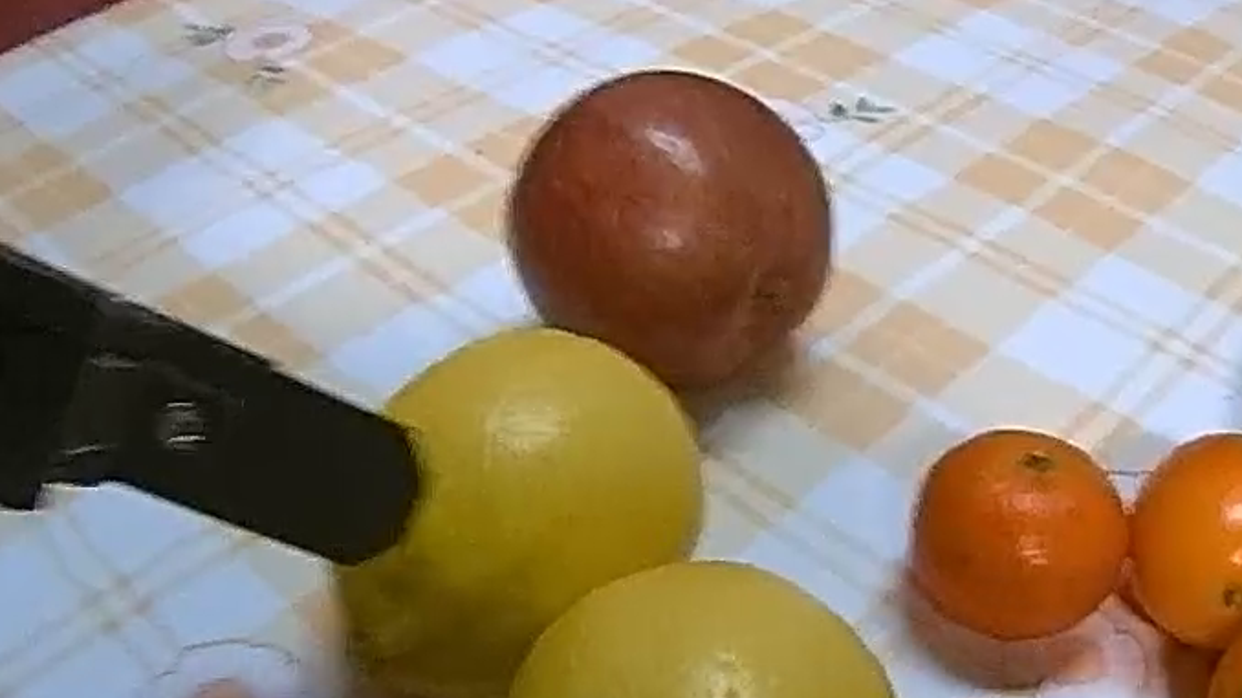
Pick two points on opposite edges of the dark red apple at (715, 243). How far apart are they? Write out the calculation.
Physical span ≈ 6.3 cm
Edge pixels: (530, 146), (819, 297)
Apparent span = sqrt((819 - 530)^2 + (297 - 146)^2) = 326 px
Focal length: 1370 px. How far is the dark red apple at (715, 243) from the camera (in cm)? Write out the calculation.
Depth = focal length * physical span / apparent span = 1370 * 6.3 / 326 = 26.5 cm
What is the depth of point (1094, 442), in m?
0.271
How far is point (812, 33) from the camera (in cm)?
41.7
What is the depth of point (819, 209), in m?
0.266
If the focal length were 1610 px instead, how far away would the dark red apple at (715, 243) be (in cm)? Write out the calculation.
Depth = focal length * physical span / apparent span = 1610 * 6.3 / 326 = 31.1 cm
